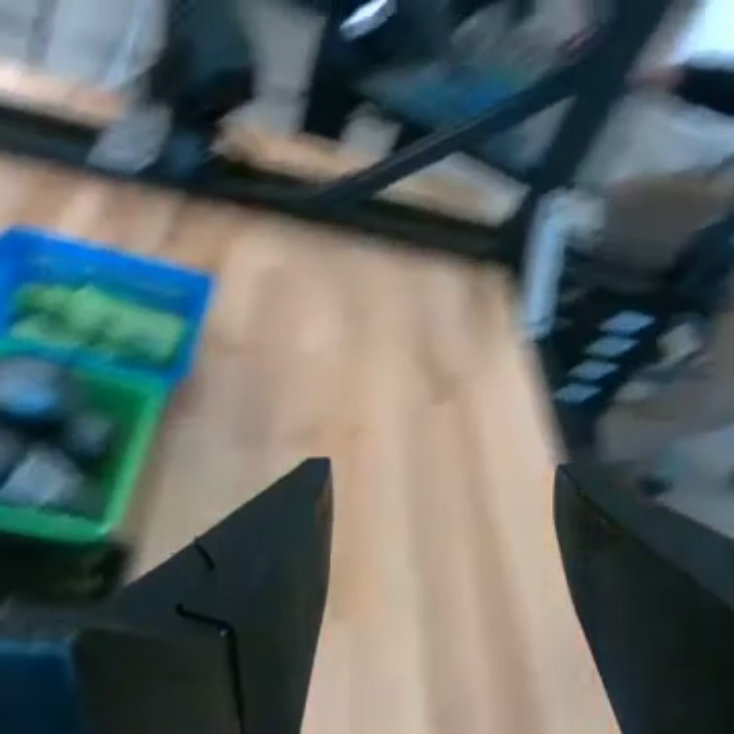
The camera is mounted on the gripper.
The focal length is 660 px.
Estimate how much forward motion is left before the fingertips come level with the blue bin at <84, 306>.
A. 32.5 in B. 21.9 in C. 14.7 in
C
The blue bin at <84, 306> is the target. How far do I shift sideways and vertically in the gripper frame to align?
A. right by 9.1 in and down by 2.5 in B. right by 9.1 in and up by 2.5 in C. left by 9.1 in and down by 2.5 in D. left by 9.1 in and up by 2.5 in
C
